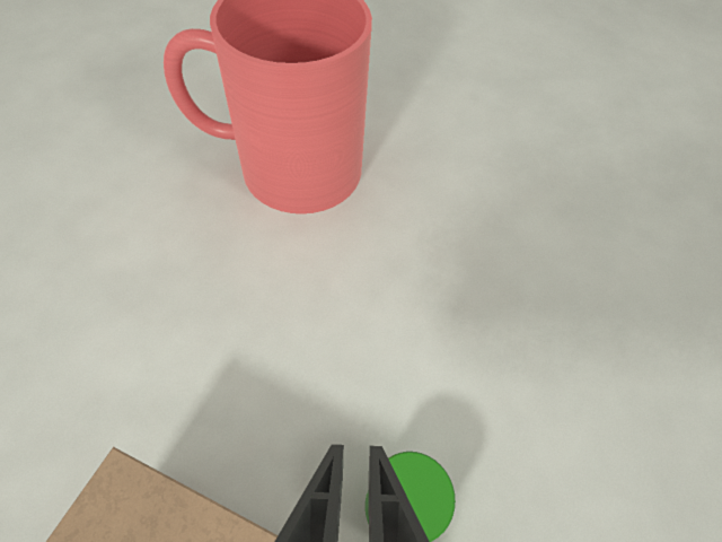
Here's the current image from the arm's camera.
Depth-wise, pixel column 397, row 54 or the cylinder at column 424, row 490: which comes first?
cylinder at column 424, row 490
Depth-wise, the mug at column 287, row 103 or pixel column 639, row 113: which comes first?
mug at column 287, row 103
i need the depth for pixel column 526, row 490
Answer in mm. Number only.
232
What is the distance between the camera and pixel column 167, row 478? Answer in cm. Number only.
17.7
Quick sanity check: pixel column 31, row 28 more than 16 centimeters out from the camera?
yes
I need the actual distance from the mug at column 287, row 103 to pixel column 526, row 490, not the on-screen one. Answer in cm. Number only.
21.7
